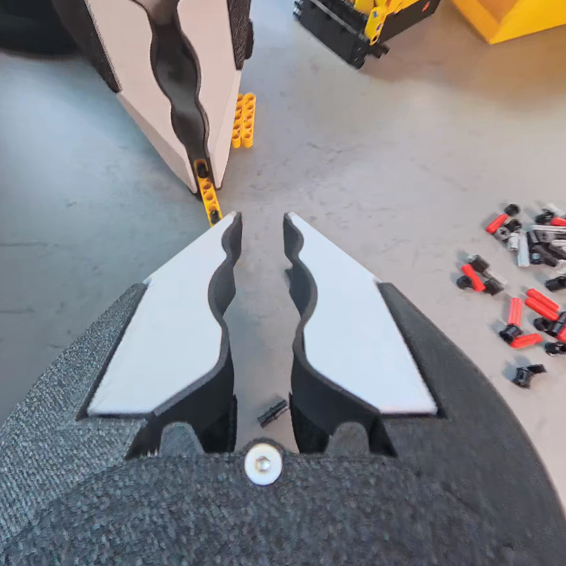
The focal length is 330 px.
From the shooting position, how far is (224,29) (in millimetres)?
152

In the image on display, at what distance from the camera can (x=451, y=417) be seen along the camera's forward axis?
67mm

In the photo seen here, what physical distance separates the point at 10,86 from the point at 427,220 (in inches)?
11.49

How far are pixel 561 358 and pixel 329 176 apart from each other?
6.29 inches

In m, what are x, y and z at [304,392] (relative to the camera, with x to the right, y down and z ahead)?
(0.004, 0.024, 0.078)

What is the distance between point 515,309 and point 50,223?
264mm

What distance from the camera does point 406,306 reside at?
3.54 inches

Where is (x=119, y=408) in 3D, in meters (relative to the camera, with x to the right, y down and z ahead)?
(-0.031, 0.023, 0.065)

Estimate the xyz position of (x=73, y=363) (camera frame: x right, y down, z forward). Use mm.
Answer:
(-45, 17, 72)

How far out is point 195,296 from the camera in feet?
0.293

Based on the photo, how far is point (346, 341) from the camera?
0.262 ft

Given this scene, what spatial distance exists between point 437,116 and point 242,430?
0.783 ft

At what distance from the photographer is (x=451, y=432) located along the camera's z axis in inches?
2.55

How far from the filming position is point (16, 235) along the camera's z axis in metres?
0.177

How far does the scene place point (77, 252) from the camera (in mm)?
178

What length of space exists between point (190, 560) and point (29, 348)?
162mm

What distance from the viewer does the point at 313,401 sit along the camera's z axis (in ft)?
0.252
